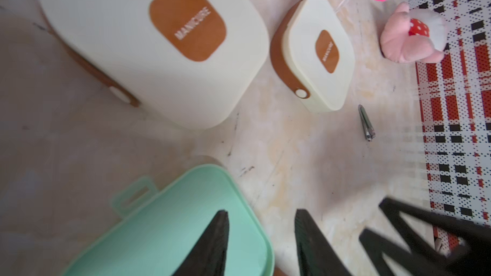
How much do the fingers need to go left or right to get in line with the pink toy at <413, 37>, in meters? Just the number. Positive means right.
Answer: +0.271
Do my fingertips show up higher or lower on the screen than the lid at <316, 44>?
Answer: Lower.
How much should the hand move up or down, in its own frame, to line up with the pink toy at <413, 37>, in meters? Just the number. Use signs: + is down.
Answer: -0.061
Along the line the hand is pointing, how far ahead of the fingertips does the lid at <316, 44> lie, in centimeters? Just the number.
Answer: 13.8
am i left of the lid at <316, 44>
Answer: Yes.
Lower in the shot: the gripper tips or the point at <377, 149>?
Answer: The gripper tips.
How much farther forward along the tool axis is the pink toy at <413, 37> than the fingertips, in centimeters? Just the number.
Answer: 28.3
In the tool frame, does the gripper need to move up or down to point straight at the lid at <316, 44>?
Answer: up
